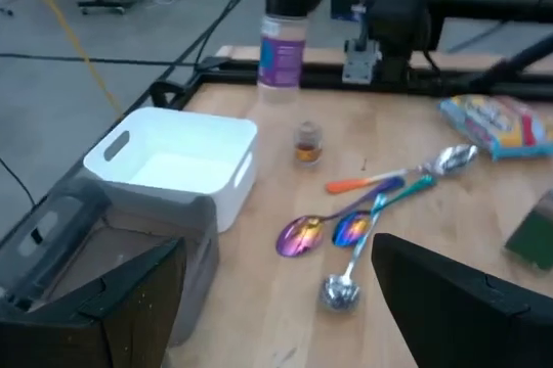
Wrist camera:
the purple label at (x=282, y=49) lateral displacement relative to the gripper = 2.4 centimetres to the right
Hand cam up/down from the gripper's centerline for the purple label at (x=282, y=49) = up
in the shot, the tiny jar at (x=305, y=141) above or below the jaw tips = above
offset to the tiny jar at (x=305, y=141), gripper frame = 7.0 centimetres to the right, 4.1 centimetres down, 35.3 centimetres forward
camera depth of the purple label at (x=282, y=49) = 32.0 centimetres
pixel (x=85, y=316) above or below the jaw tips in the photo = below
